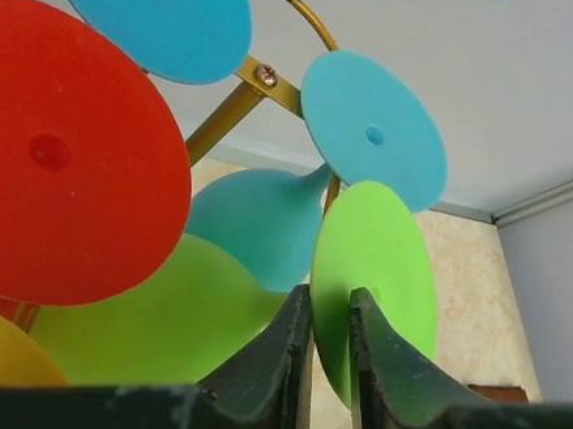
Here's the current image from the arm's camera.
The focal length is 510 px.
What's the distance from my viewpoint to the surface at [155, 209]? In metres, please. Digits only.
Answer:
0.132
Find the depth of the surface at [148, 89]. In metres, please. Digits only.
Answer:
0.143
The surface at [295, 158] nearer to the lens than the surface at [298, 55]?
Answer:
no
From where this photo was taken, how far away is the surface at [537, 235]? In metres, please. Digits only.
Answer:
0.973
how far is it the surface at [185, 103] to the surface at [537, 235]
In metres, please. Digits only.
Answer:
0.748
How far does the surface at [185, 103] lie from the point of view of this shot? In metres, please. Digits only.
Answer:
0.565
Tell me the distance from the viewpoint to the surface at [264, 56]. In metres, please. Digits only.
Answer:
0.510
